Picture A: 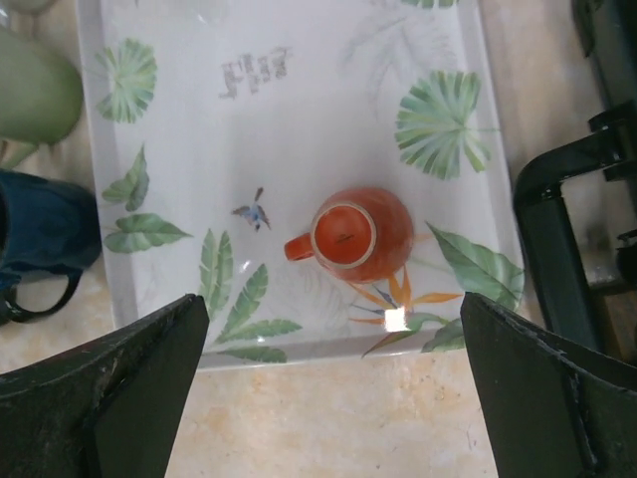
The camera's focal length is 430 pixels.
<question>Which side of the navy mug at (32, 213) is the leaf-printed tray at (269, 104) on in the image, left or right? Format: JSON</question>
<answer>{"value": "right"}</answer>
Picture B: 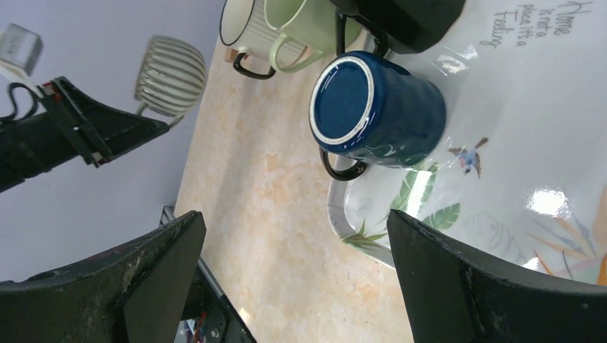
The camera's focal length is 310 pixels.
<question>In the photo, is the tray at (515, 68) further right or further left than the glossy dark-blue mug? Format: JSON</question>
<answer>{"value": "right"}</answer>
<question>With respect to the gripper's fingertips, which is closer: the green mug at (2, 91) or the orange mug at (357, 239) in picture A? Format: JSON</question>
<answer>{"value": "orange mug"}</answer>
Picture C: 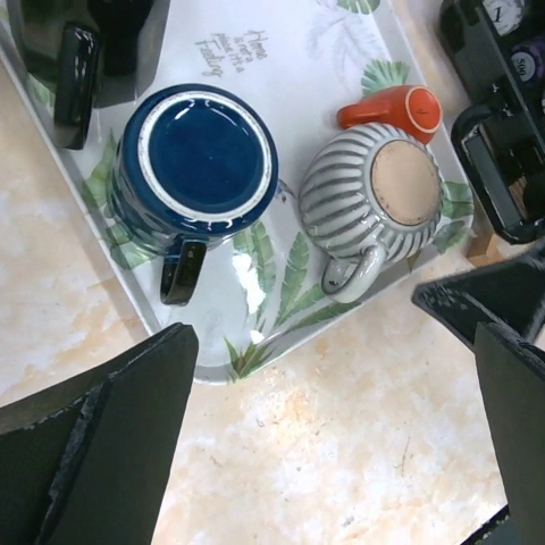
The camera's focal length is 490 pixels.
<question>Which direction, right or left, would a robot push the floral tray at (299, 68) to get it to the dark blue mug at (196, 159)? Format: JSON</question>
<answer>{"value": "left"}</answer>
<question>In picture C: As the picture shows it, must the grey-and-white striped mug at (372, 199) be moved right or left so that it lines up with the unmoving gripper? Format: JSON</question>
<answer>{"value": "left"}</answer>
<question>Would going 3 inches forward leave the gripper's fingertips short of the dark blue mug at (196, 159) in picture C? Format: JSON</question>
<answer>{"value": true}</answer>
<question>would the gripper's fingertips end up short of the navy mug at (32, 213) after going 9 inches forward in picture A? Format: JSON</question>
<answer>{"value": false}</answer>
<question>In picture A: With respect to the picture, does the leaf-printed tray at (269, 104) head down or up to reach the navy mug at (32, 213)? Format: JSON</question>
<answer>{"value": "down"}</answer>
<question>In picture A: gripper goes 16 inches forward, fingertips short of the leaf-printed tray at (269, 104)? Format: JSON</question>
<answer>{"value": false}</answer>
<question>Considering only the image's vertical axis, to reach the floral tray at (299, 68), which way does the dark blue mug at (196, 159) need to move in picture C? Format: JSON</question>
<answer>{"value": "up"}</answer>
